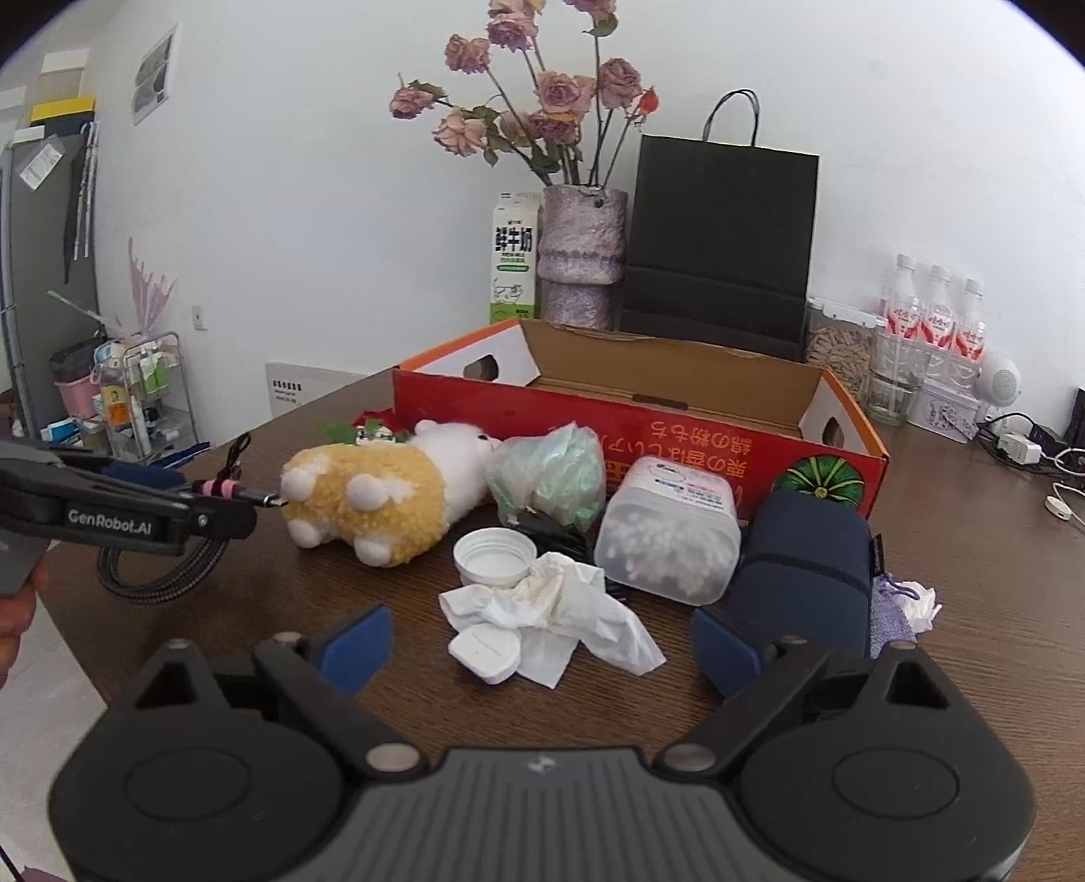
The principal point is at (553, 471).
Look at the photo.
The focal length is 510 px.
<question>Relative to the camera, what is the 3D location of the plush toy? Give three values in meters along the axes x right, y down, z forward.</question>
<answer>(-0.074, 0.003, 0.228)</answer>
